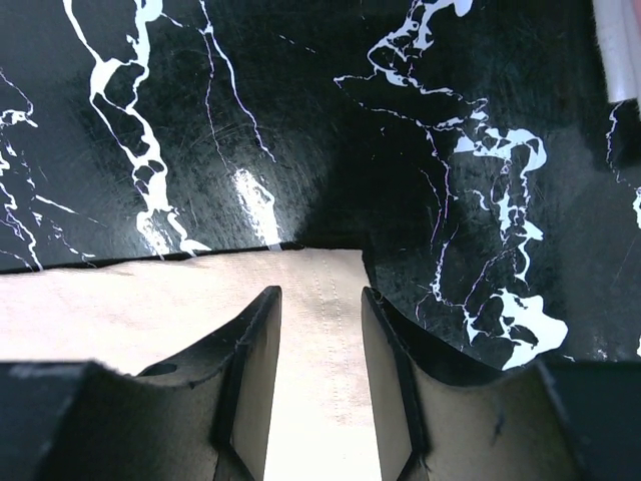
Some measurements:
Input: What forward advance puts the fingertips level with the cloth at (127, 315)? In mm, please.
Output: Approximately 14 mm.
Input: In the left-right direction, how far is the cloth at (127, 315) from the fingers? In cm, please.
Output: 9.3 cm to the left, approximately.
